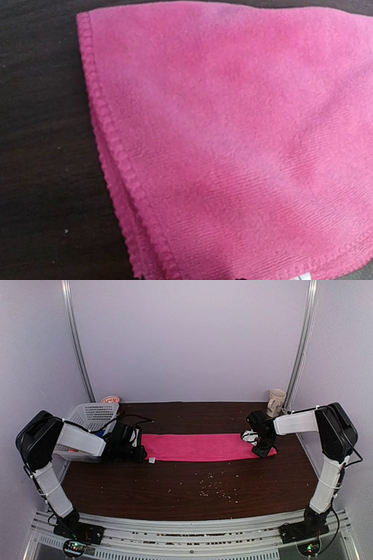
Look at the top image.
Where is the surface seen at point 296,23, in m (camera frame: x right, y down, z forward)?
(0.060, -0.065, 0.133)

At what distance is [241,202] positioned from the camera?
0.11m

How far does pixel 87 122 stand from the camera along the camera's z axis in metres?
0.11

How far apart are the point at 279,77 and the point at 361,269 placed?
11.1 cm

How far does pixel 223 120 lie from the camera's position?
0.12 m

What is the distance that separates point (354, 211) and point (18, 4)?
0.691 feet

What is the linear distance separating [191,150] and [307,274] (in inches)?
3.06

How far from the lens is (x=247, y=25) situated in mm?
126

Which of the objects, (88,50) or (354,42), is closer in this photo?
(88,50)

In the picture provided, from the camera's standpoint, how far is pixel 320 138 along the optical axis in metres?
0.12

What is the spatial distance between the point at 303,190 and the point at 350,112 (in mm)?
53

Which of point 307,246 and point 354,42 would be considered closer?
point 307,246

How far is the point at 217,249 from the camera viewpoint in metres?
0.10

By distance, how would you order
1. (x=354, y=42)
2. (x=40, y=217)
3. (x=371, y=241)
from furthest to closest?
(x=354, y=42) → (x=371, y=241) → (x=40, y=217)

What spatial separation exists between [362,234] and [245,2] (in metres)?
0.14

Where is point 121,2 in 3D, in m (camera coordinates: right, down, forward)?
(-0.035, -0.073, 0.131)

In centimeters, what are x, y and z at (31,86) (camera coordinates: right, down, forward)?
(-7.1, -2.5, 11.0)

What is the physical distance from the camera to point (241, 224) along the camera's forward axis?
105 millimetres

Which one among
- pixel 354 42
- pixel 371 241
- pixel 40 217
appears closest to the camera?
pixel 40 217

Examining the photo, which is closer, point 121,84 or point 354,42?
point 121,84

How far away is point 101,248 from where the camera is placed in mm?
98

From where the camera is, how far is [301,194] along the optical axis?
0.371 ft
